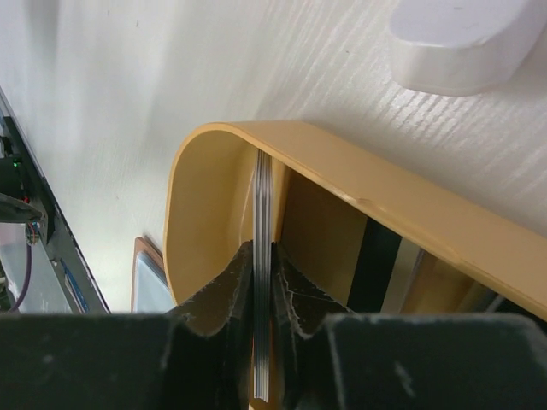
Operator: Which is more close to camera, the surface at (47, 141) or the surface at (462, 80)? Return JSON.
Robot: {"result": "surface at (462, 80)"}
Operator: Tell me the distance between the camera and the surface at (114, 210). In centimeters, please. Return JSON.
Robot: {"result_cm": 31.6}
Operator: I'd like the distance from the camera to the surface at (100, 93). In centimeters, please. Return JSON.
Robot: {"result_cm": 28.7}
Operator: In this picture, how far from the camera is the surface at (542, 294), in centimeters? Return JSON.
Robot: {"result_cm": 7.1}
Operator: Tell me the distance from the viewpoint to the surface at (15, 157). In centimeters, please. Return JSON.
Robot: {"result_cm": 48.8}
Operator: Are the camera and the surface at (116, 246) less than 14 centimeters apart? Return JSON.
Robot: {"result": false}
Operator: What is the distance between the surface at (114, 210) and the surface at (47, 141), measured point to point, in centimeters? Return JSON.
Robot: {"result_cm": 17.6}
